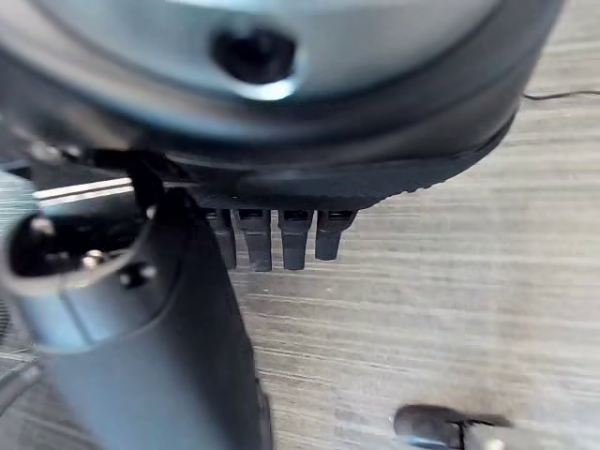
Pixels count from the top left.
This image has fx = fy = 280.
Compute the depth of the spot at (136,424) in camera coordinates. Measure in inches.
2.1 in
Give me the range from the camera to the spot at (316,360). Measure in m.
0.558 m
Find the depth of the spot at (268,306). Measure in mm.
601 mm
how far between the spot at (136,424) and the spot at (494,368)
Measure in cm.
61.4 cm
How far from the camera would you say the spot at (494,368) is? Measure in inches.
19.5 in
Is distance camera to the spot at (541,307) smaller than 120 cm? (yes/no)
yes
